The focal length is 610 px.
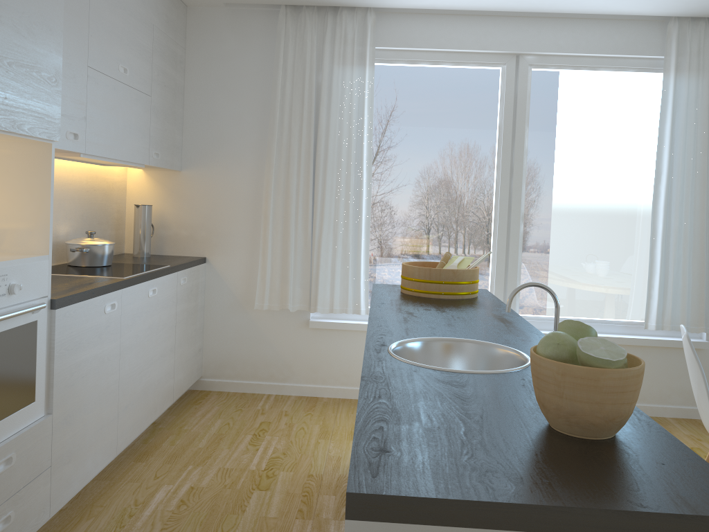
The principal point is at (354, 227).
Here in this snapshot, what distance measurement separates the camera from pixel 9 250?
91.6 inches

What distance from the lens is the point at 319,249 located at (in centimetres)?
417

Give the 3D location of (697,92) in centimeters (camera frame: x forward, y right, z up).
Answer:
(408, 228, 90)

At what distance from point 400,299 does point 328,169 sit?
65.4 inches

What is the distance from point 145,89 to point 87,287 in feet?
4.73

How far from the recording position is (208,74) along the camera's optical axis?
169 inches

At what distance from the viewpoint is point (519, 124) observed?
14.0 feet

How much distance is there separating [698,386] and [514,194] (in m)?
1.99

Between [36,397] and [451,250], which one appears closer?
[36,397]

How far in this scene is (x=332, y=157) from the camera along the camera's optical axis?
13.8 feet

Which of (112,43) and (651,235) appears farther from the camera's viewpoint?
(651,235)

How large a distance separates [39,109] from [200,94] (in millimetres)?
2196

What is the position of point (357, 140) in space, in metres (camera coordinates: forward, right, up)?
(4.24, 0.02, 0.60)

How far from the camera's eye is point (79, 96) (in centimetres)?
286

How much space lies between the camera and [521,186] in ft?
14.1

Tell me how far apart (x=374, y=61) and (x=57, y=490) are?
3117mm

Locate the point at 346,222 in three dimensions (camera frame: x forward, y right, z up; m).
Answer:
(4.19, -0.05, 0.04)

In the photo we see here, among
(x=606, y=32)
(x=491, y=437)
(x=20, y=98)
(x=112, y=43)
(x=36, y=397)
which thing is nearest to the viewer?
(x=491, y=437)

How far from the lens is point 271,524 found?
2.58 m

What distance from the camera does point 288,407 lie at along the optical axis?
4.08m

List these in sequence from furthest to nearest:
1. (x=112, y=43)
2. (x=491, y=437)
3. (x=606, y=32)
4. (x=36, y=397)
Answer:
1. (x=606, y=32)
2. (x=112, y=43)
3. (x=36, y=397)
4. (x=491, y=437)

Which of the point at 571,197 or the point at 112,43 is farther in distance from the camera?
the point at 571,197

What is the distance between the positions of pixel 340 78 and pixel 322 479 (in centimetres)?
254
